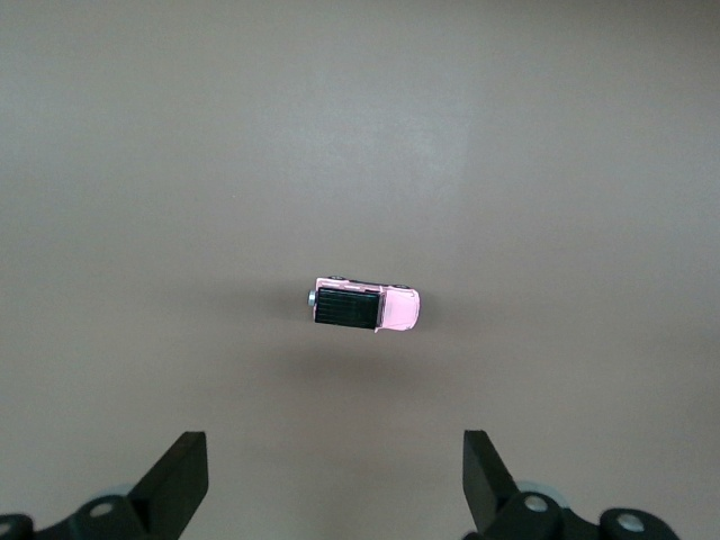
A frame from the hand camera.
Is the pink jeep toy still farther away than 60 centimeters along the line the tool tip is pointing? Write 1 for yes and 0 for no.
=> 0
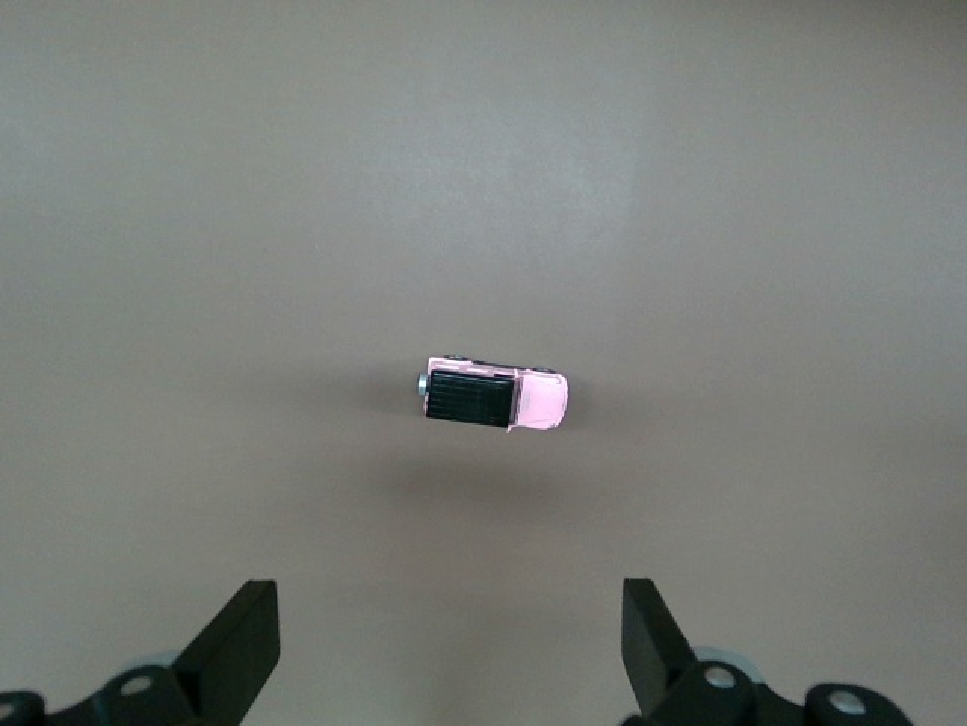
Is the toy near <461, 389> still farther away than 19 centimeters along the line the tool tip is pointing? Write 1 for yes and 0 for no.
=> 1
